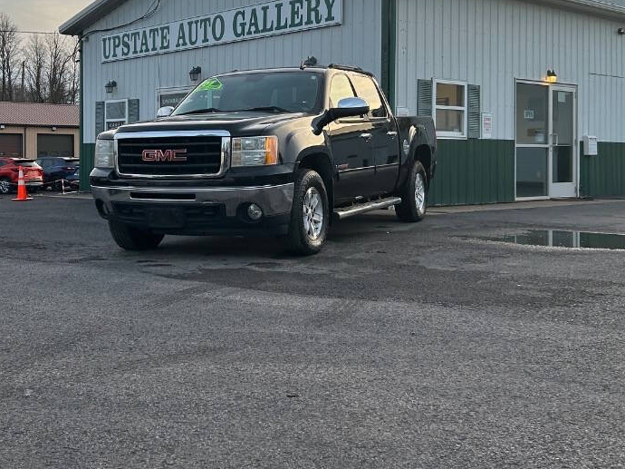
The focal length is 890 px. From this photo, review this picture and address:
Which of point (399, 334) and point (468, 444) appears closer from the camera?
point (468, 444)

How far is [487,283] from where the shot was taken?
7.78 meters

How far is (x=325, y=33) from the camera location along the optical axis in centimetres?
1715

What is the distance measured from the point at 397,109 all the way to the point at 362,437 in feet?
40.9

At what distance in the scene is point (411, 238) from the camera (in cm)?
1123

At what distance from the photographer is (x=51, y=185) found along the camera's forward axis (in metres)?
33.6

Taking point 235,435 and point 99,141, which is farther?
point 99,141

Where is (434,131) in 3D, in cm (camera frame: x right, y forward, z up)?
(185, 1367, 157)

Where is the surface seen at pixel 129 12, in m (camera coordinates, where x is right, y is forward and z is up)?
(-4.78, 22.60, 5.79)

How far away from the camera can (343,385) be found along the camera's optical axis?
4608 mm

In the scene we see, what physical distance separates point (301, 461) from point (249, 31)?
16.2m

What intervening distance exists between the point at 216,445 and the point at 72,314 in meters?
3.00

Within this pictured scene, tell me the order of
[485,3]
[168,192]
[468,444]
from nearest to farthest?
[468,444]
[168,192]
[485,3]

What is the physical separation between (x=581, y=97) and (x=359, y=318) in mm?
15946

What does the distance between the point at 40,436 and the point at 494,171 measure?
1560 centimetres

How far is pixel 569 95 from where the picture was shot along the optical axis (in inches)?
804

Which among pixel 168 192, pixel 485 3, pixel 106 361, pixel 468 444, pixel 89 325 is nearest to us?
pixel 468 444

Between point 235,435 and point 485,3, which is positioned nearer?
point 235,435

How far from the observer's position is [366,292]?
734 centimetres

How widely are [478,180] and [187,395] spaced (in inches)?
566

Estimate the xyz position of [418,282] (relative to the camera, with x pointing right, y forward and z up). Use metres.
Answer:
(0.91, 7.81, -0.40)

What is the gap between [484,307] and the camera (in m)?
6.67

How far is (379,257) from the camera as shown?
946 centimetres
